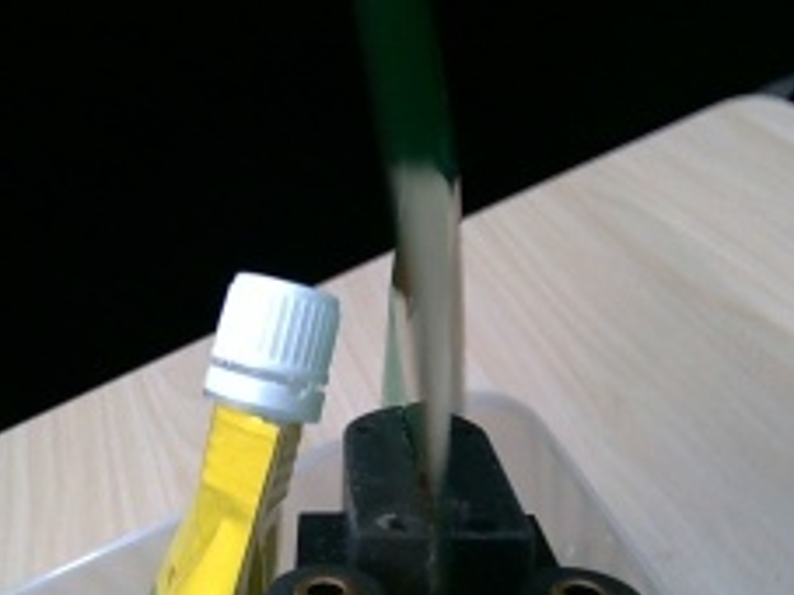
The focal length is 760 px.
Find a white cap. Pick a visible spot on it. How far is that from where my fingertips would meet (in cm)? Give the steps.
Where the fingertips would meet: at (391, 457), depth ≈ 11.2 cm
White cap: at (278, 316), depth ≈ 10.6 cm
Forward = object depth - fingertip depth = 10.6 - 11.2 = -0.6 cm
Right of the fingertips ≈ -1.6 cm
Down from the fingertips ≈ -2.0 cm
Distance = √(forward² + right² + down²) = √((-0.6)² + (-1.6)² + (-2.0)²) = 2.6 cm
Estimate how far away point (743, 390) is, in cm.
30.5
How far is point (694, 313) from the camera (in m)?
0.339
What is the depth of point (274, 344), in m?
0.103
